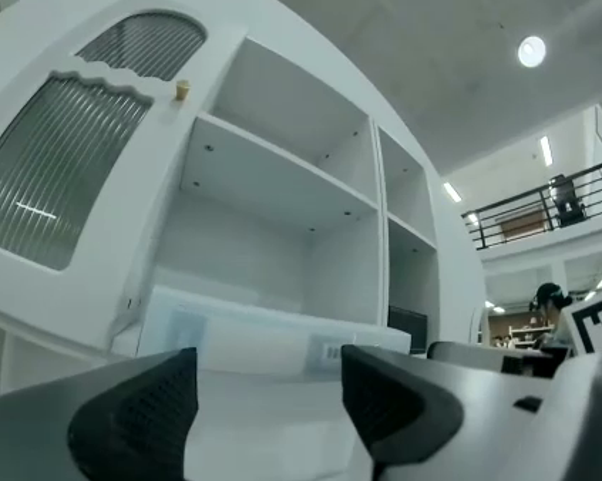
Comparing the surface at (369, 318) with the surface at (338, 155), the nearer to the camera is the surface at (369, 318).
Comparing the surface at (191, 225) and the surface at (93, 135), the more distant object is the surface at (191, 225).
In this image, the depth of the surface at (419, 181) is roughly 28.0 inches.
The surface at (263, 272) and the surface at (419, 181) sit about 24.1 inches from each other.
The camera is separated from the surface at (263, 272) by 20.8 inches.
